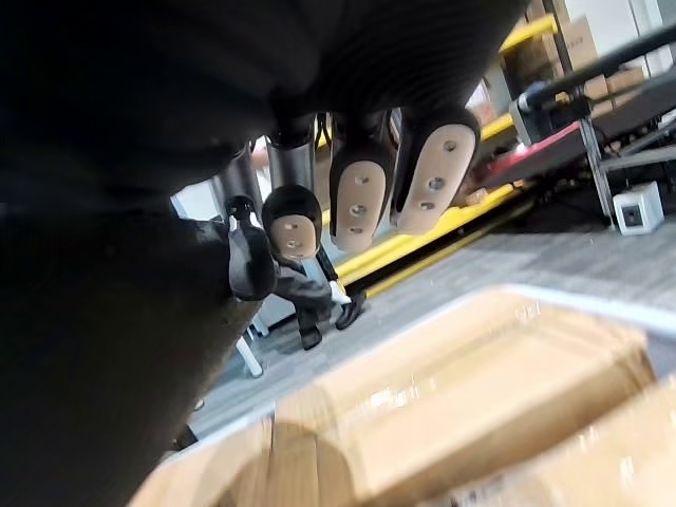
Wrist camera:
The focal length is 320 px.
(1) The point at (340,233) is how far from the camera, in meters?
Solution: About 0.114 meters.
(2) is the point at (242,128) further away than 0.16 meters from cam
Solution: No.
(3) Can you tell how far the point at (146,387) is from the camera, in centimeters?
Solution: Roughly 8.4 centimeters from the viewpoint.
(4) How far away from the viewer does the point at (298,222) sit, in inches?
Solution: It's about 4.1 inches away.
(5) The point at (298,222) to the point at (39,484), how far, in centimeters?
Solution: My estimate is 8.7 centimeters.
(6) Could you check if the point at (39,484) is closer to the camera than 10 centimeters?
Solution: Yes.
